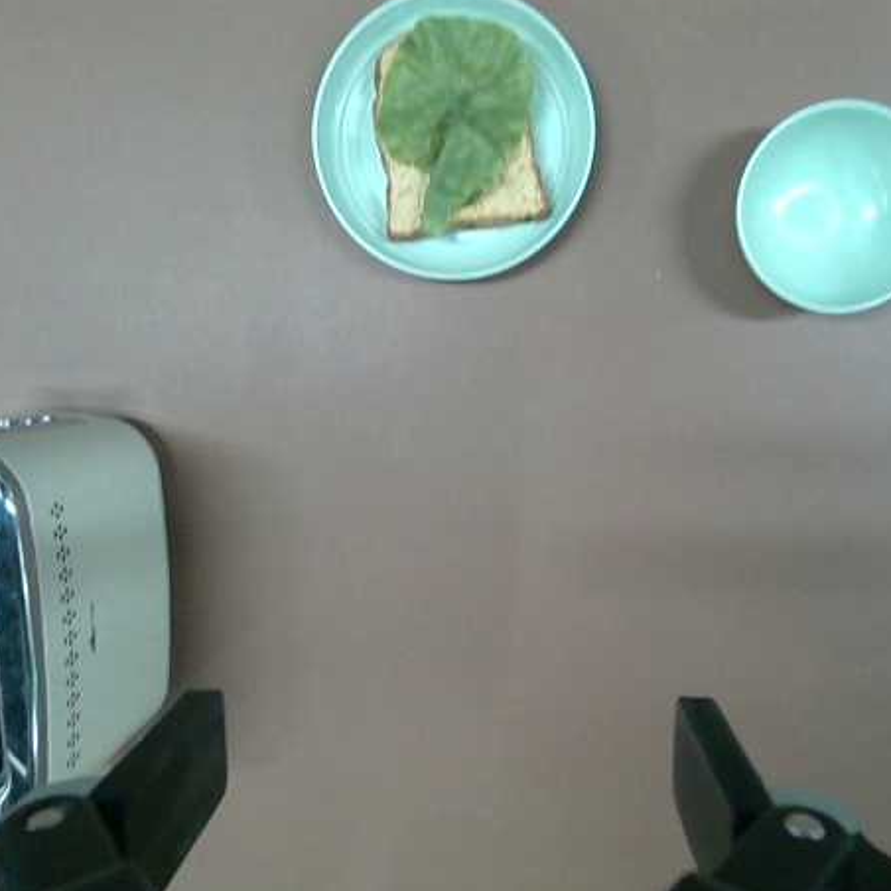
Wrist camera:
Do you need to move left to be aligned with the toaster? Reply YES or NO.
YES

